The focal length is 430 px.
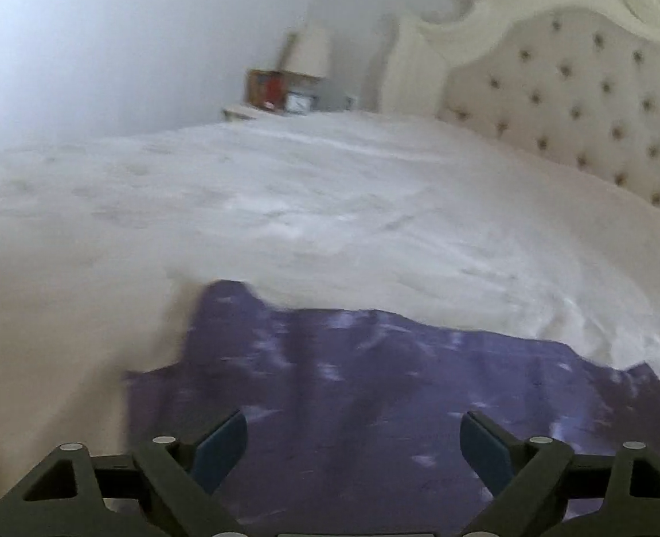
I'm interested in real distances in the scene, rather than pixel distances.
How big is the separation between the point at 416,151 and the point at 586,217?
0.47 m

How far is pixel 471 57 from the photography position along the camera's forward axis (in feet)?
4.37

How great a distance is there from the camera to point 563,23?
1.08m

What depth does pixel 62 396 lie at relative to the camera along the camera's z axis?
9.18 inches

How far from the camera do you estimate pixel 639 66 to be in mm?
967

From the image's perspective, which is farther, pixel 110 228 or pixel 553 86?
pixel 553 86

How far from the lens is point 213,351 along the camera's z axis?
0.27 meters

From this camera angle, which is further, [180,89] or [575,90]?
[180,89]

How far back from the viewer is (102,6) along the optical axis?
98.3 cm

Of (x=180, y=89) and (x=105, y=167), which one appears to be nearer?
(x=105, y=167)

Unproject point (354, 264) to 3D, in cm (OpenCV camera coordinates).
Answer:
(2.9, -0.5, 50.4)

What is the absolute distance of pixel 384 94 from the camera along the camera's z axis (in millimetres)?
1558

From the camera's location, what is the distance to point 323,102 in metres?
1.75

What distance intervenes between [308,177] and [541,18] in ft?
3.55

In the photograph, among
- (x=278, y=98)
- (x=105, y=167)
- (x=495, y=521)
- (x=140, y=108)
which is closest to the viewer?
(x=495, y=521)

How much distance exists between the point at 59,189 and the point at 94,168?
0.09 m

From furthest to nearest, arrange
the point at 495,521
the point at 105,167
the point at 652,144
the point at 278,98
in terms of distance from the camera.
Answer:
the point at 278,98
the point at 652,144
the point at 105,167
the point at 495,521

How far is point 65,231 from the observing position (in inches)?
16.77

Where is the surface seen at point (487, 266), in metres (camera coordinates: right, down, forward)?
(0.220, -0.006, 0.568)

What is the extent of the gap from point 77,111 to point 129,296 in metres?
1.09

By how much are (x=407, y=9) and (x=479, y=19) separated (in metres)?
0.30

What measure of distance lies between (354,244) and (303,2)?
1.57 m

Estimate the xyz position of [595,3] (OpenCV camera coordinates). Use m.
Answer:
(0.827, -0.903, 0.982)
